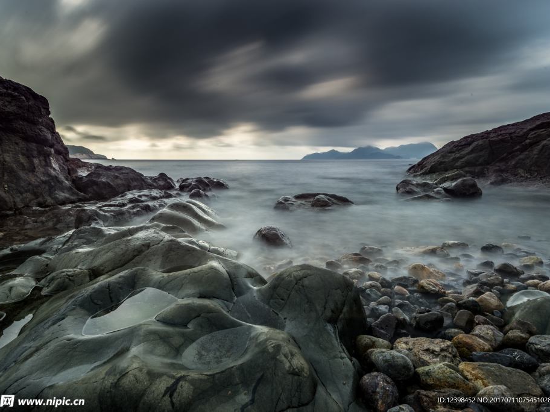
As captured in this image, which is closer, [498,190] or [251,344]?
[251,344]

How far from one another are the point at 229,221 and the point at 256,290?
793 centimetres

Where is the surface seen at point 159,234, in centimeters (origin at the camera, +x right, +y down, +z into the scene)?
(-218, 53, 467)

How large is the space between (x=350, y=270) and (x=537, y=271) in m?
4.22

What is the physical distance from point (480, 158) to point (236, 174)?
107 feet

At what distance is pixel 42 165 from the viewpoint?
1088cm

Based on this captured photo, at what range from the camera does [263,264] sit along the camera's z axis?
248 inches

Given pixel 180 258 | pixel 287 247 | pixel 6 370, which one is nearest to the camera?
pixel 6 370

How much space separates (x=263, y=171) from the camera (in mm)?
50542

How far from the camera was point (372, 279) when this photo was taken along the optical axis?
5262mm

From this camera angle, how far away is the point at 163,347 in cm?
202

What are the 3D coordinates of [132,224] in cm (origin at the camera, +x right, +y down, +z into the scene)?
(-525, 68, 906)

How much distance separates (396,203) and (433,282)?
38.7ft

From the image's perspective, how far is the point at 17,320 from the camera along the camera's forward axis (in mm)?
2896

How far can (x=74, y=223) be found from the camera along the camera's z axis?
8218mm

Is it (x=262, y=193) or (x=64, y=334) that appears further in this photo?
(x=262, y=193)

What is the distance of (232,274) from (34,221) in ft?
28.9

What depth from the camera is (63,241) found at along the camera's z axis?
580 centimetres

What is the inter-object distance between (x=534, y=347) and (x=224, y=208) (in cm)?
1323

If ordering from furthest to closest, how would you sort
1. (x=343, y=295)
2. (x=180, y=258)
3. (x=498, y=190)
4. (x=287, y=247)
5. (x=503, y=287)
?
1. (x=498, y=190)
2. (x=287, y=247)
3. (x=503, y=287)
4. (x=180, y=258)
5. (x=343, y=295)

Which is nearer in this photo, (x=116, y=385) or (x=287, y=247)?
(x=116, y=385)

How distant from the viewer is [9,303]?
122 inches

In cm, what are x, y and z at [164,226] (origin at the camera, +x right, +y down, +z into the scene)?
(-291, 55, 652)
